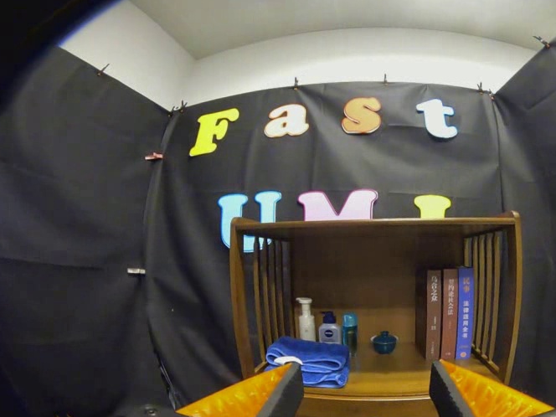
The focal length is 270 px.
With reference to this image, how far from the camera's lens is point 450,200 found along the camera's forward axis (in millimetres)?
1021

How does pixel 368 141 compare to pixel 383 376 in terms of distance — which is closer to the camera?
pixel 383 376

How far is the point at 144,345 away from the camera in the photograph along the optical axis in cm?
115.0

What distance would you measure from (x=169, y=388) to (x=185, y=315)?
548 mm

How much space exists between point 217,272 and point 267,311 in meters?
0.675

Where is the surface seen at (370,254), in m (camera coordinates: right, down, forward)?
(0.268, 0.152, 0.758)

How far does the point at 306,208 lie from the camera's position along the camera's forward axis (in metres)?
1.225

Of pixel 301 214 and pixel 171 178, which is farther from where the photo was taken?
pixel 171 178

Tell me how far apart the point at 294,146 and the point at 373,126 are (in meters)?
0.401

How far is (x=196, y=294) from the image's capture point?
1269mm

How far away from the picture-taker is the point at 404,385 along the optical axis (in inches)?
15.43

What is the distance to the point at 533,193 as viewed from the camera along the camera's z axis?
774mm

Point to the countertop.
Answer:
(388, 378)

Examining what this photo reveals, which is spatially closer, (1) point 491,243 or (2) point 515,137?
(1) point 491,243

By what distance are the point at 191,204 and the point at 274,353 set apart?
107.4 cm

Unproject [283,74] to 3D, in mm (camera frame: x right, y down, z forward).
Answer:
(-47, -992, 1582)

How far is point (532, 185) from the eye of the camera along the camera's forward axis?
0.785 m

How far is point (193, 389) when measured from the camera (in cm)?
113.8
